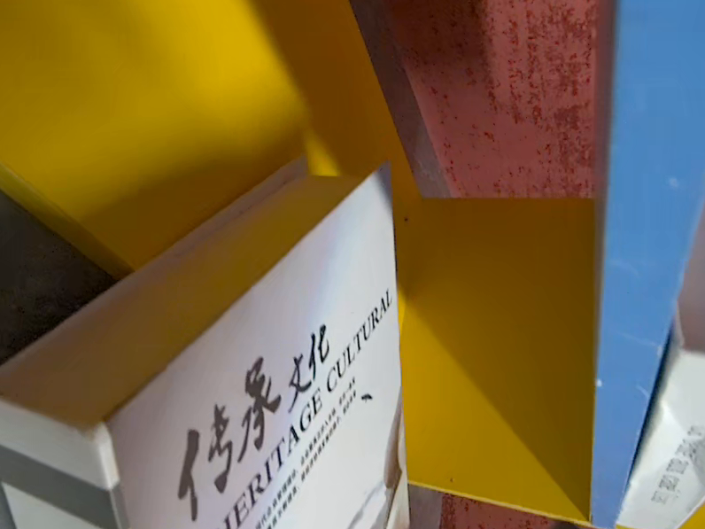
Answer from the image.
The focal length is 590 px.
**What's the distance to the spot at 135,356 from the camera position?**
0.13 m.

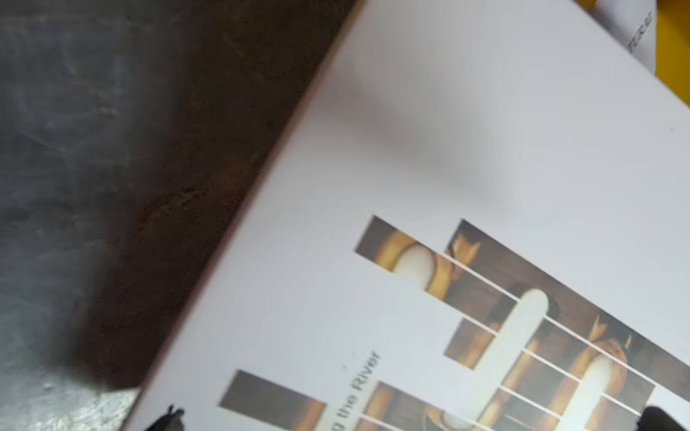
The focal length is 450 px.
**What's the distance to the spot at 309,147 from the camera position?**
0.12 m.

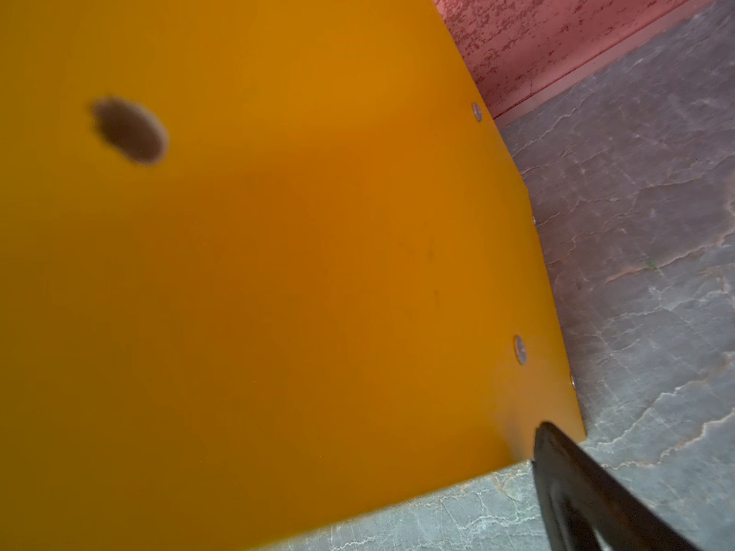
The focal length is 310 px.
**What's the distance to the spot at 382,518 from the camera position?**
0.29 m.

